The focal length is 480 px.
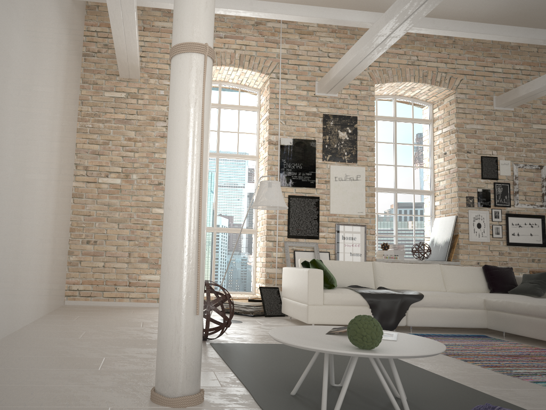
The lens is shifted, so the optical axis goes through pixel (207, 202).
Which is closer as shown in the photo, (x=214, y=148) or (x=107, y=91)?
(x=107, y=91)

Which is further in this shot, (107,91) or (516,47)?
(516,47)

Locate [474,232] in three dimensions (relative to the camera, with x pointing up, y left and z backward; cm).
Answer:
(-49, -438, -781)

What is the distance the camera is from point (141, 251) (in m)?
7.16

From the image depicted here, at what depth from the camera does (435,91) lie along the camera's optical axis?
8249 millimetres

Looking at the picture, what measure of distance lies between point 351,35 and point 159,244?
4.71 meters

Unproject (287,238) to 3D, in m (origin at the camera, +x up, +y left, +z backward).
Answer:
(-0.57, -1.25, -7.44)

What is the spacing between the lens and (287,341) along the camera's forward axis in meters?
2.38

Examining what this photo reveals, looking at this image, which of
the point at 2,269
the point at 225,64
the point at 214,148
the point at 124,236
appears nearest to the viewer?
the point at 2,269

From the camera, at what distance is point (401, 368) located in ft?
11.3

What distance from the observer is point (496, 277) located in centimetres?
620

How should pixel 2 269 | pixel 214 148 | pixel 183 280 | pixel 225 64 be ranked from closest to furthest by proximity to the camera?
pixel 183 280 → pixel 2 269 → pixel 225 64 → pixel 214 148

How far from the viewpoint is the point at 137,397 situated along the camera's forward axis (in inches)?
98.8

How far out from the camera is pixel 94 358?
3.41 meters

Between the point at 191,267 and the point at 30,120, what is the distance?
291cm

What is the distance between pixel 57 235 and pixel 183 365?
4209 mm

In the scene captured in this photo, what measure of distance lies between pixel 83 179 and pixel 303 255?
3568 millimetres

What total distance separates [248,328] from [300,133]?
3626 mm

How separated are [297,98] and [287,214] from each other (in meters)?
1.90

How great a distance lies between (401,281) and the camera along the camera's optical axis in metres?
6.14

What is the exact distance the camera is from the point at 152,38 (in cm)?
755

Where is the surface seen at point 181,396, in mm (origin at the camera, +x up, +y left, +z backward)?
(-975, 131, -2394)

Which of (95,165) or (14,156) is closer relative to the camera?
(14,156)
